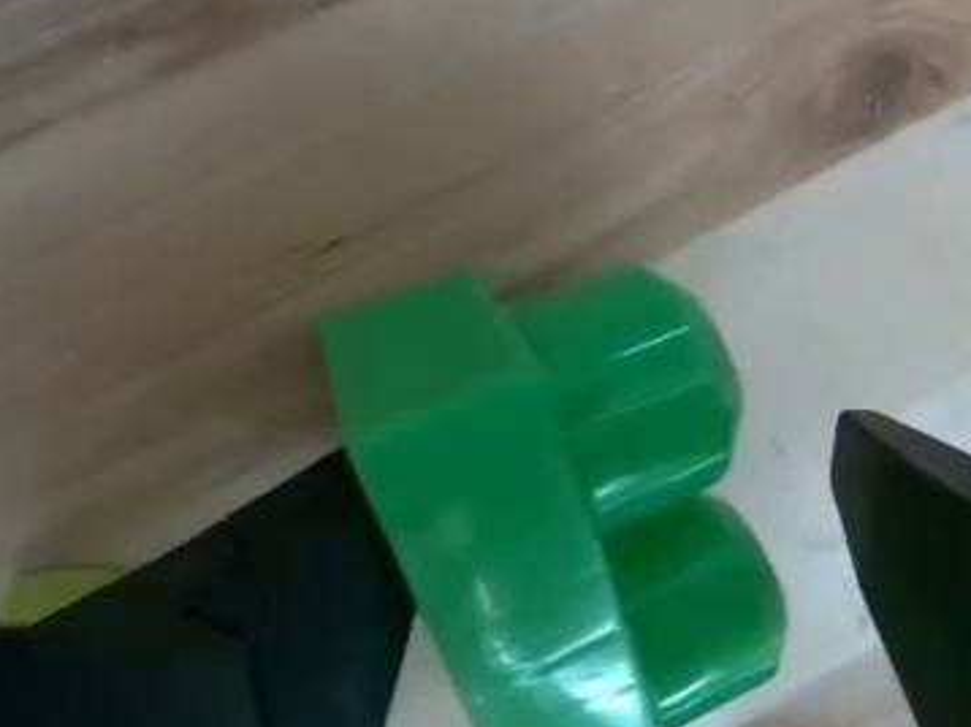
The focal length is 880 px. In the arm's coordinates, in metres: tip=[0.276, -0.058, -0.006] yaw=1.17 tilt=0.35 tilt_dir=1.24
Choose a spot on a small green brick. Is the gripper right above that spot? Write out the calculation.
Small green brick: pixel (554, 514)
Spot straight below the gripper: (645, 451)
Gap right in the picture: about -0.022 m
Gap up in the picture: about 0.013 m (measured parallel to the ground, though from here the point appears below the landing spot)
Picture right, in the arm's axes = (cos(yaw), sin(yaw)) = (cos(1.17), sin(1.17)) = (0.390, 0.921)
Picture up, in the arm's axes = (-sin(yaw), cos(yaw)) = (-0.921, 0.390)
Move = gap right * picture right + gap up * picture up = -0.022 * (0.390, 0.921) + 0.013 * (-0.921, 0.390) = (-0.021, -0.015) m
Goal = tip + move = (0.276, -0.058) + (-0.021, -0.015) = (0.255, -0.073) m
Distance to move = sqrt((-0.021)^2 + (-0.015)^2) = 0.026 m
Lined up (within 0.02 m)? 0.026 >= 0.02, so no
